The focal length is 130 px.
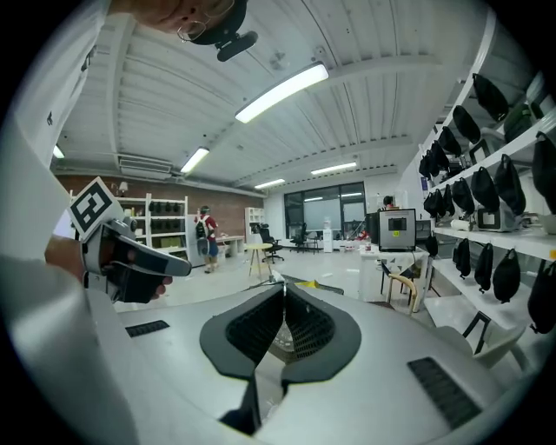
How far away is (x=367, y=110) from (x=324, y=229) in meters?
3.797

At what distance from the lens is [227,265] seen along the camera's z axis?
358.6 centimetres

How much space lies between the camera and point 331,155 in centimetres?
293.2

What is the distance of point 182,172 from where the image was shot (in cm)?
318.5

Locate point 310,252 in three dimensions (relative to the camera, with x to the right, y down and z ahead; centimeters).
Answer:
(101.8, 118.1, 481.6)

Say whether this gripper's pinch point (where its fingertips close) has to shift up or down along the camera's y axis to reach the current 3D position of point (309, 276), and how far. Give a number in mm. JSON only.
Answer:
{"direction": "down", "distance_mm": 1129}

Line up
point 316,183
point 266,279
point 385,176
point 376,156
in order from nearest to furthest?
point 266,279 → point 376,156 → point 385,176 → point 316,183

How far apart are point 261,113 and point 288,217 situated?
15.227 feet

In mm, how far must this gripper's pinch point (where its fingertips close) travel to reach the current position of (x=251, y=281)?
2793

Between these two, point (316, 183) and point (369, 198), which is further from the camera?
point (316, 183)

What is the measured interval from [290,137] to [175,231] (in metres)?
3.689

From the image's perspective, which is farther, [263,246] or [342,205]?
[342,205]

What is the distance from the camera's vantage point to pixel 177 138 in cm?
192.8

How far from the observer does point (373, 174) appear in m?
3.920

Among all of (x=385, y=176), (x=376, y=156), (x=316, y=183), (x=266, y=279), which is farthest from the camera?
(x=316, y=183)

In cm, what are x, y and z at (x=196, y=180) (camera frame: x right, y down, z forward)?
(-285.8, -134.7, 375.4)

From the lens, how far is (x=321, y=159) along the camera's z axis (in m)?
3.081

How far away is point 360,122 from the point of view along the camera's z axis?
75.10 inches

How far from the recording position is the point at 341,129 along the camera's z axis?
218.6 centimetres

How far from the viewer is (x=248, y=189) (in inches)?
217.72

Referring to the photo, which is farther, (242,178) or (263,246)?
(242,178)

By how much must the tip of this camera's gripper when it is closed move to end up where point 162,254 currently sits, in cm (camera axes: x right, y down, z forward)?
(-14.5, -1.1, 2.2)

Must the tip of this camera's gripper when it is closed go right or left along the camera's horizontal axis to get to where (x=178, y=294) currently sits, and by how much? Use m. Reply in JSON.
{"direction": "left", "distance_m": 1.893}

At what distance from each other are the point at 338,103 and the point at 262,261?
4171mm

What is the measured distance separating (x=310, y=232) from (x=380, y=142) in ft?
13.014

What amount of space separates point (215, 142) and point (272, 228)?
4.530 m

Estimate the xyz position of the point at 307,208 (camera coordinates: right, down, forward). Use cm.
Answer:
(104.8, -56.2, 555.1)
